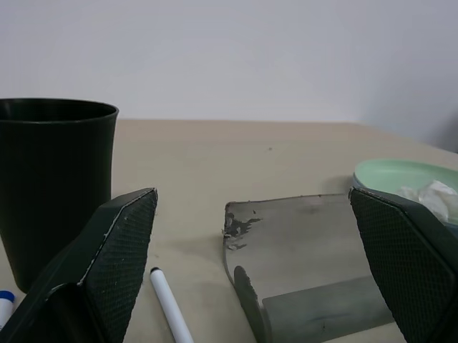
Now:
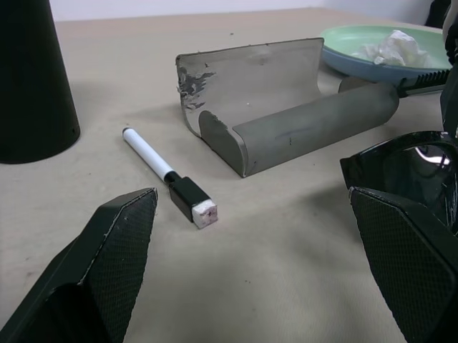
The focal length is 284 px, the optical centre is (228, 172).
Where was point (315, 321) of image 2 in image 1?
out of view
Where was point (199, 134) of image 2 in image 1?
[233, 282]
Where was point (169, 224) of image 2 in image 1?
out of view
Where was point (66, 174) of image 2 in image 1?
hidden
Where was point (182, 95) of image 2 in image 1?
[226, 237]
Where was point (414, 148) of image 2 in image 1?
out of view
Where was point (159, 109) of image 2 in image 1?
[200, 237]
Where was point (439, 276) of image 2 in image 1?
on the gripper
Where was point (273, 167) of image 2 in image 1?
out of view
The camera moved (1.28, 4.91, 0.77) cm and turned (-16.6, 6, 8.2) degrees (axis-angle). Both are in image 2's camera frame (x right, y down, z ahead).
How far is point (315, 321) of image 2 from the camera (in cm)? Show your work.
In image 1: out of view, so can't triangulate
Depth by eye ~ 11.1 cm
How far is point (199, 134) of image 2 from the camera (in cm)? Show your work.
In image 1: (233, 282)
Lens distortion: small
Without the rotation = (233, 282) rotated by (16.6, -6, -8.2) degrees = (213, 195)
Disparity in y = 195 - 134 = 61 px
Pixels from centre = 195 - 172 = 23 px
Depth = (focal length * move down - pixels from centre * move ahead) / disparity = (284 * 4.91 - 23 * 0.77) / 61 = (1394.44 - 17.71) / 61 = 1376.73 / 61 = 22.6 cm
